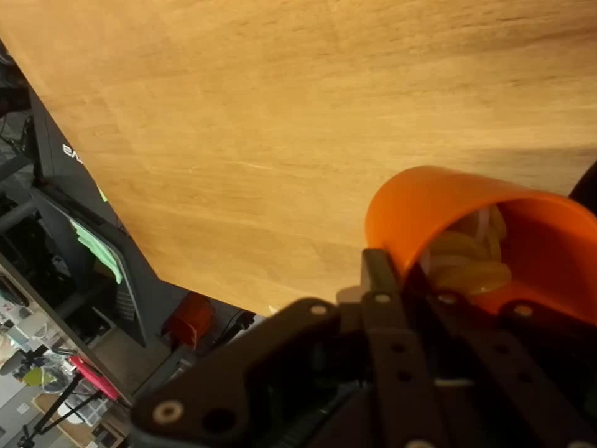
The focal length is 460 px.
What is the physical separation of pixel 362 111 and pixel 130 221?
45.2 centimetres

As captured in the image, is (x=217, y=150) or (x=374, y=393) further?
(x=217, y=150)

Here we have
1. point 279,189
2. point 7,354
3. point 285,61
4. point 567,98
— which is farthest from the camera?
point 7,354

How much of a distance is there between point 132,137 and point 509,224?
0.41m

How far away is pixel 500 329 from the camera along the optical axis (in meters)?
0.11

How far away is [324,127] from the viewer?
313 millimetres

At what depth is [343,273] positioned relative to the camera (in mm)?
408

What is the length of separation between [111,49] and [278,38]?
0.649 feet

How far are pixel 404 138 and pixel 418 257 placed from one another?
0.504ft

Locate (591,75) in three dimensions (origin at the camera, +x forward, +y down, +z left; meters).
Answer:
(0.198, -0.065, -0.128)

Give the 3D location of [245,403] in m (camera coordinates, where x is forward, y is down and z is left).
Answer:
(0.091, 0.036, 0.010)

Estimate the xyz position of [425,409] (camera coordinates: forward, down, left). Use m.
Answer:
(0.077, 0.031, -0.022)

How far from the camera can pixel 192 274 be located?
626 mm

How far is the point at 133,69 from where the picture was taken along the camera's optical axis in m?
0.41

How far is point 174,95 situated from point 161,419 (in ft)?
1.16

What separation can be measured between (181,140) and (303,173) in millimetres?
144

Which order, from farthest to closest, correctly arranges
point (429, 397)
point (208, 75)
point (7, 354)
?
point (7, 354), point (208, 75), point (429, 397)

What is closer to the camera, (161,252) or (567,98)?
(567,98)

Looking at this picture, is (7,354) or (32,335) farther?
(7,354)

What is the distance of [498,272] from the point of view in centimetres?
17.1

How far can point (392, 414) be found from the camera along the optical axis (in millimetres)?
76

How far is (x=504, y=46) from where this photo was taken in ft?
0.70

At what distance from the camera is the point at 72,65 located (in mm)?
464
